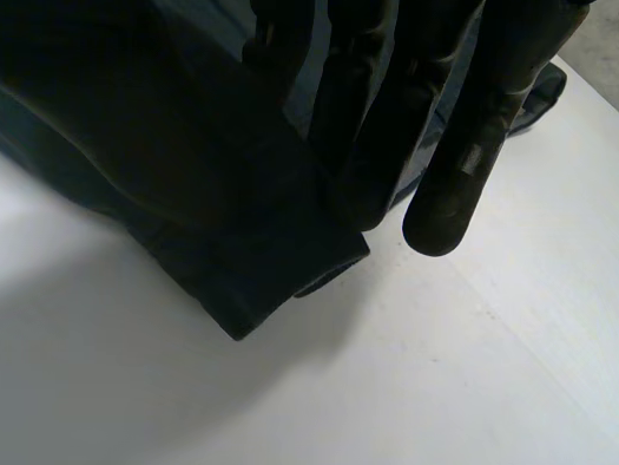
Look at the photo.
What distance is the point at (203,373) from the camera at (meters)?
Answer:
Its depth is about 0.132 meters.
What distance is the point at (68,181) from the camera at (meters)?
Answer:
Its depth is about 0.137 meters.
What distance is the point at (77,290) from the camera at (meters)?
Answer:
Its depth is about 0.127 meters.
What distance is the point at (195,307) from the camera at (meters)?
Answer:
Its depth is about 0.142 meters.
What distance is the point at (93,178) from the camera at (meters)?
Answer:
Its depth is about 0.137 meters.
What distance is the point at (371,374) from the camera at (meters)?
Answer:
Its depth is about 0.162 meters.
